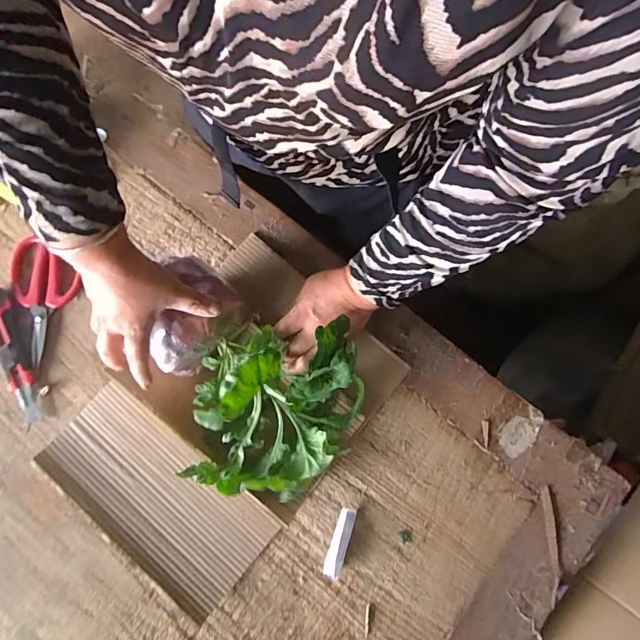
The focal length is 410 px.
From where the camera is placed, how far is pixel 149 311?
15.23 inches

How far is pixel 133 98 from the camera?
24.31 inches

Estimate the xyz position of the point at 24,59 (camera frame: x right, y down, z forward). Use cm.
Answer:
(-18.6, -16.4, 25.9)

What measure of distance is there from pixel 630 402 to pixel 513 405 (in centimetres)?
27.8

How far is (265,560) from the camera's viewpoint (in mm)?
504

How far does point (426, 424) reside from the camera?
0.539 m

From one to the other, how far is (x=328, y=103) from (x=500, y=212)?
176 millimetres

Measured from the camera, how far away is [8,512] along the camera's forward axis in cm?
50.9

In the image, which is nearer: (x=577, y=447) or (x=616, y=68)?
(x=616, y=68)

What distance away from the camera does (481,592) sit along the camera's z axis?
494mm

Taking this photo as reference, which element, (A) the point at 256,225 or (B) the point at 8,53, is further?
(A) the point at 256,225

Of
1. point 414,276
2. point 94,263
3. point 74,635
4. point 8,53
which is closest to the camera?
point 8,53

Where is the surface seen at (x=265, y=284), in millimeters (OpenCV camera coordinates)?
(-77, -50, 578)

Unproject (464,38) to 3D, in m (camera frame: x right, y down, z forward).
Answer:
(0.056, -0.109, 0.160)

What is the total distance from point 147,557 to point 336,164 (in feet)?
1.621

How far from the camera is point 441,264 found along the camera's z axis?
1.243ft

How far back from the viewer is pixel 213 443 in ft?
1.644

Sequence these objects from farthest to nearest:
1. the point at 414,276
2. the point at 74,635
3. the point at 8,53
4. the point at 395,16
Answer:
the point at 74,635 > the point at 414,276 > the point at 8,53 > the point at 395,16

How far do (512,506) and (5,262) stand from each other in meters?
0.747

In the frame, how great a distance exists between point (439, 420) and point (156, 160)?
1.786 feet

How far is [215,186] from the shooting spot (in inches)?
23.55

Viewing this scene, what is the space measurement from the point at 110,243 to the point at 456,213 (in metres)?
0.288

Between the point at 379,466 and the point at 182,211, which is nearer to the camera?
the point at 379,466
